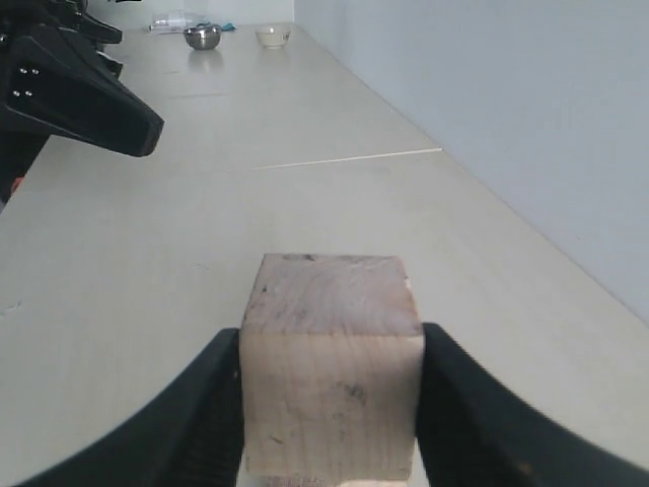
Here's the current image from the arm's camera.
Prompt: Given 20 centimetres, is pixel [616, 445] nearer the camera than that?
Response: no

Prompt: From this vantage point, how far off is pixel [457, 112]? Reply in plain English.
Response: Pixel [457, 112] sits 81.4 centimetres from the camera.

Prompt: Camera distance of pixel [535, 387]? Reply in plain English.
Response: From the viewpoint of this photo, pixel [535, 387] is 43.3 centimetres away.

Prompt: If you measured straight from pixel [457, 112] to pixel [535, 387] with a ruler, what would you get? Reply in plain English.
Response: The estimated distance from pixel [535, 387] to pixel [457, 112] is 50.0 centimetres.

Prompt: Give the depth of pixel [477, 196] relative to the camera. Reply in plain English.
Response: From where the picture was taken, pixel [477, 196] is about 72.7 centimetres away.

